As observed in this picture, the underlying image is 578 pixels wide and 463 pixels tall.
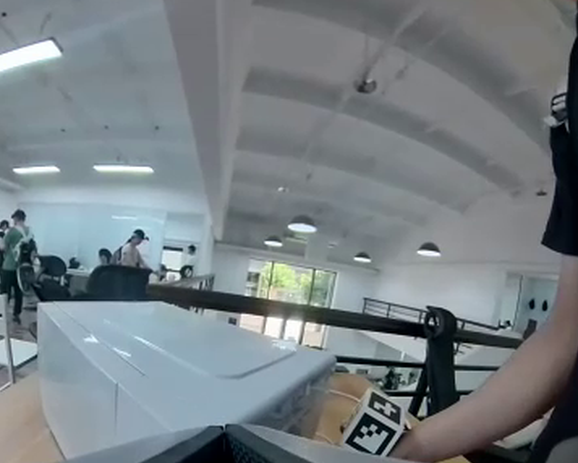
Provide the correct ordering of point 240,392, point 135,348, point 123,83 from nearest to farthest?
point 240,392
point 135,348
point 123,83

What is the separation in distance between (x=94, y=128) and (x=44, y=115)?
981mm

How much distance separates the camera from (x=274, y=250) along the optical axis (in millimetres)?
6470

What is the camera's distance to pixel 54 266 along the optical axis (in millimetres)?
1181

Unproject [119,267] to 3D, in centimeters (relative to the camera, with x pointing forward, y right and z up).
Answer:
(94.7, -77.0, -13.2)

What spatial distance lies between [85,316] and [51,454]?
27.4 cm

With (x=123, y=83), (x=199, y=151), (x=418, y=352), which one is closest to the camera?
(x=199, y=151)

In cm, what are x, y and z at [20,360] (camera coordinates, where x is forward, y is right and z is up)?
(76.4, -158.4, -66.7)

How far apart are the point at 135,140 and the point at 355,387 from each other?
550.7 cm

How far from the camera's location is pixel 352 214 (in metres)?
6.56

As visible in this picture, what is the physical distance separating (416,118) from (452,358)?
144.01 inches

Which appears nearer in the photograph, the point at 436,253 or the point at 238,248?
the point at 436,253

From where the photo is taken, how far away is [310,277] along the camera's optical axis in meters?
6.31

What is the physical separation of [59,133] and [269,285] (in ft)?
19.32

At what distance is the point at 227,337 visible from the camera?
34.8 centimetres

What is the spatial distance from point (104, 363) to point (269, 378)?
16.7 centimetres

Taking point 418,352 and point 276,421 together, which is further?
point 418,352

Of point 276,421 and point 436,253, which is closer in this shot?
point 276,421

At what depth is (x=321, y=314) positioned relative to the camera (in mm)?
1250

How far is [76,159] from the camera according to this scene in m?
4.49

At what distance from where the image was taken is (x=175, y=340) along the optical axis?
28.1cm

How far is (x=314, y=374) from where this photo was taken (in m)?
0.27

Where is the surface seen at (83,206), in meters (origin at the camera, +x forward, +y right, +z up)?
(4.456, -4.507, 0.861)
